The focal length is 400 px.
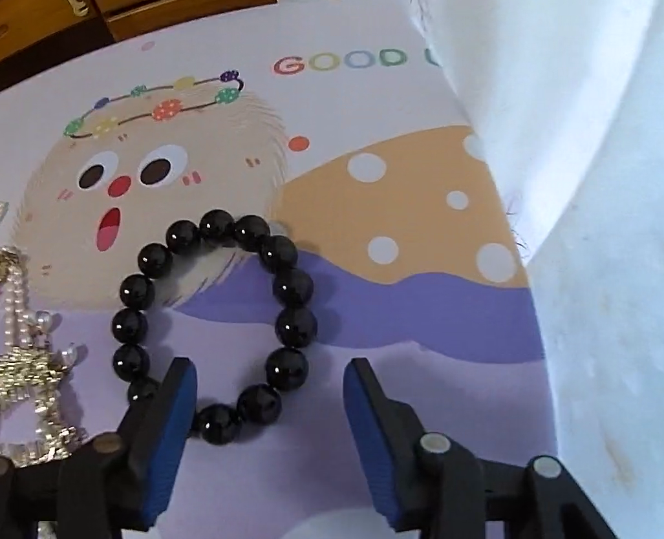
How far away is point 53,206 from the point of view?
0.608 feet

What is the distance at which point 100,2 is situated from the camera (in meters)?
0.508

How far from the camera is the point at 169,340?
14.8 centimetres

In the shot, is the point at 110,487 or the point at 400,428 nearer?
the point at 110,487

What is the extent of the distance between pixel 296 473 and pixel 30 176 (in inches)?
9.50

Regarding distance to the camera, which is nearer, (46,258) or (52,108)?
(46,258)

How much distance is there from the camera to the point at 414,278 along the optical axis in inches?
6.07

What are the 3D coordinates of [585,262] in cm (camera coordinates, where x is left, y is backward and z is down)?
(-7.6, -10.0, -0.2)

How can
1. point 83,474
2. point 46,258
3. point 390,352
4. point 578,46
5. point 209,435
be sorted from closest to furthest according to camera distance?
point 83,474
point 578,46
point 209,435
point 390,352
point 46,258

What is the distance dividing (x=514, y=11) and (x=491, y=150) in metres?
0.074

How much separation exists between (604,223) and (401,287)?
83mm

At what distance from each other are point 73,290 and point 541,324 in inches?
8.19

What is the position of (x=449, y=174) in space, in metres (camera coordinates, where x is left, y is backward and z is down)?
(-0.056, -0.176, -0.043)

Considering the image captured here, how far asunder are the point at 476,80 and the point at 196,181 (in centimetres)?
14.9

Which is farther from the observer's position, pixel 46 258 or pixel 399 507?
pixel 46 258

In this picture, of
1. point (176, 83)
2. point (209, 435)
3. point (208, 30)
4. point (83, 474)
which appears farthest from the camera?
point (208, 30)

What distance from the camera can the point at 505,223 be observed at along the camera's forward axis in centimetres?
16.3

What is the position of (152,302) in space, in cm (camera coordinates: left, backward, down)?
(7.4, -15.1, 1.4)

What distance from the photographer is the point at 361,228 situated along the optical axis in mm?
165

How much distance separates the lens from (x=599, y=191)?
0.086 metres

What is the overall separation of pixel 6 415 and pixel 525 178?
0.257m

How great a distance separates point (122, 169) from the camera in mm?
192

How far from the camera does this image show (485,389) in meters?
0.133
